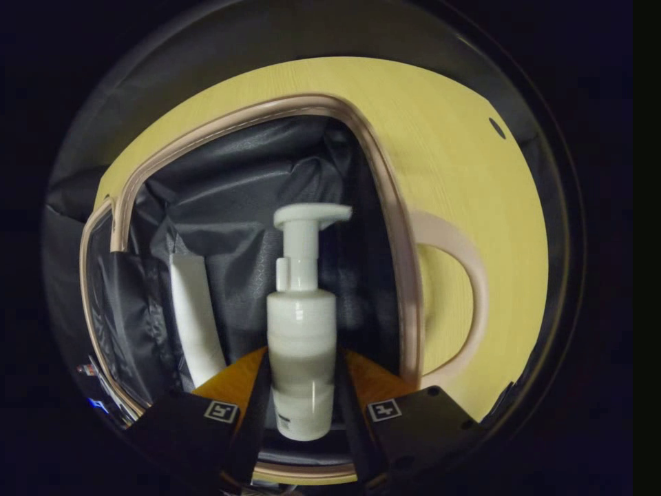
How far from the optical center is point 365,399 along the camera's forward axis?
0.248ft

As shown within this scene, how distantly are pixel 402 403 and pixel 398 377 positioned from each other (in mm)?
31

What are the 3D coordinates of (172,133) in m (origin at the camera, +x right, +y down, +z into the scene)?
(-0.247, -0.216, 0.236)

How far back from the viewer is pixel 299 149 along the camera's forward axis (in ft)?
0.568

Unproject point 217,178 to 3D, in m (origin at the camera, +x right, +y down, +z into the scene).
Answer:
(-0.115, -0.084, 0.195)

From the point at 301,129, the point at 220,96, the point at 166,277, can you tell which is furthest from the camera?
the point at 220,96

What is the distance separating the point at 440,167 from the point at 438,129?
0.201 ft

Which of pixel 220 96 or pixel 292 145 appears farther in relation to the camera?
pixel 220 96

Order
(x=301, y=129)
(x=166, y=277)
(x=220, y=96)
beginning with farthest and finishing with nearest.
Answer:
1. (x=220, y=96)
2. (x=166, y=277)
3. (x=301, y=129)

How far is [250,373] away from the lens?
98 millimetres

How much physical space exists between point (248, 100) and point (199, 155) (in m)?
0.163

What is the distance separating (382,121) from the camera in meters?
0.206

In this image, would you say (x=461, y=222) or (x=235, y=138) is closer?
(x=235, y=138)

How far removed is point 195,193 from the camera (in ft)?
0.655

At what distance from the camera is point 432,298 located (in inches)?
7.61

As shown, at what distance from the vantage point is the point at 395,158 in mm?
203

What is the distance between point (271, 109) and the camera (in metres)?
0.130

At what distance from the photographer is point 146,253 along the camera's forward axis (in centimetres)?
18.4

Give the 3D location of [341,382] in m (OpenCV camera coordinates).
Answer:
(0.009, 0.081, 0.095)

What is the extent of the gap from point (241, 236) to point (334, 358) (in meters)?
0.145

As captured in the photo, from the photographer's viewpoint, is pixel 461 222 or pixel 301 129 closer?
pixel 301 129

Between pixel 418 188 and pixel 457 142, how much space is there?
3.91 inches

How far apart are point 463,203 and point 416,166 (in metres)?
0.067
